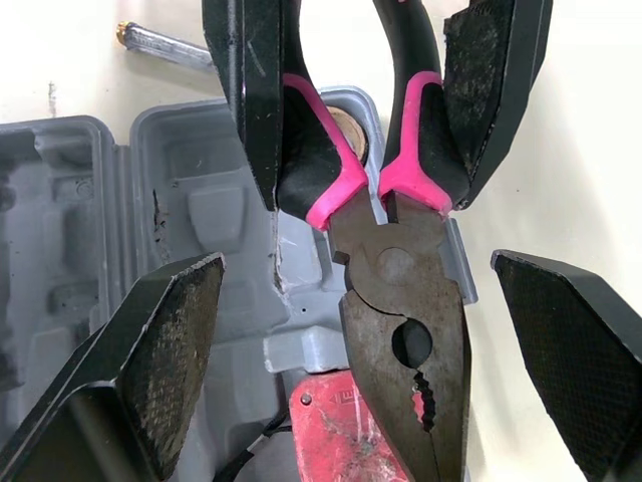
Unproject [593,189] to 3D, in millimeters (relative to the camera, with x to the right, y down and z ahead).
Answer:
(156, -30, 227)

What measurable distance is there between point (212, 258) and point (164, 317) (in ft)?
0.094

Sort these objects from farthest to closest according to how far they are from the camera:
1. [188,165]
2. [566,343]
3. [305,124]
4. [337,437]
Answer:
[188,165]
[337,437]
[305,124]
[566,343]

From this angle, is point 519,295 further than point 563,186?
No

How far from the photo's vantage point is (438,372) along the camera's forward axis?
0.082 meters

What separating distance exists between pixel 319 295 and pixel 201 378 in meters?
0.103

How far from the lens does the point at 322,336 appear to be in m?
0.175

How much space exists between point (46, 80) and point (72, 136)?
2.10 inches

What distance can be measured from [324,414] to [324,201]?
10.7 cm

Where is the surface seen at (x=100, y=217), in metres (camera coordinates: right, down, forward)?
(-0.095, -0.010, 0.170)

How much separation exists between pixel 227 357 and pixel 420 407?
11.1 centimetres

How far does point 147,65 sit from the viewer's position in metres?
0.213

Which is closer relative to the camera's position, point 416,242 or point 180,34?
point 416,242

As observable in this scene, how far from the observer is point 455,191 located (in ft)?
0.309

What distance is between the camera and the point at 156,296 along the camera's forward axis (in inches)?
2.59

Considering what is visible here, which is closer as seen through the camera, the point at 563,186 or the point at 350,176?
the point at 350,176

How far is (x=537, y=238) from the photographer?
8.41 inches

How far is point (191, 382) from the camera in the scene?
7.7 cm

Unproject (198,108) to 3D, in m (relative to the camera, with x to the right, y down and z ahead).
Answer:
(-0.058, -0.062, 0.186)

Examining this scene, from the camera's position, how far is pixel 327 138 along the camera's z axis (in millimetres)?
93

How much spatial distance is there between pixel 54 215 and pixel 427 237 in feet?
0.562

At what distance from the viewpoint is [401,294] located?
8.8 centimetres

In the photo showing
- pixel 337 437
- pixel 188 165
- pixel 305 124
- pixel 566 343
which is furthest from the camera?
pixel 188 165
